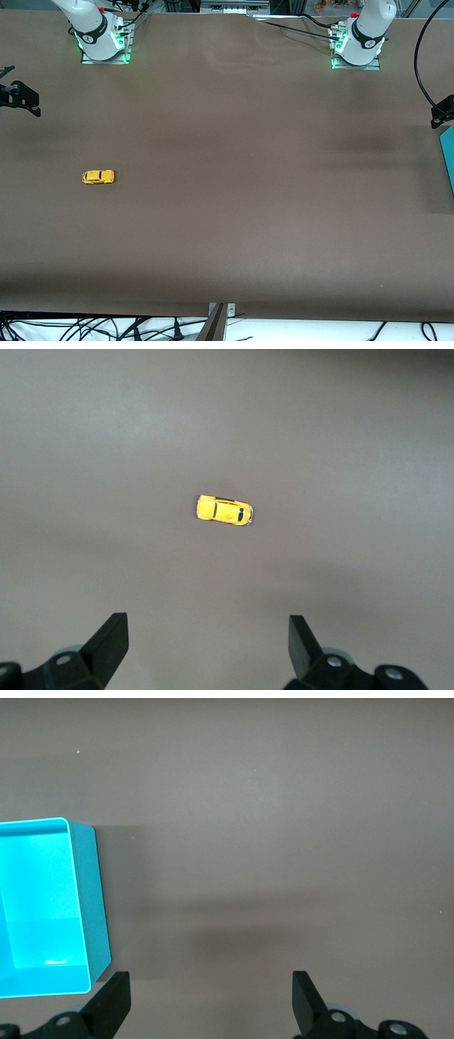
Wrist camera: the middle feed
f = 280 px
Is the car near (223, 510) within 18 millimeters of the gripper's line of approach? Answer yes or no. No
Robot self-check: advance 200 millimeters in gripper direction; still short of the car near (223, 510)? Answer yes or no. Yes
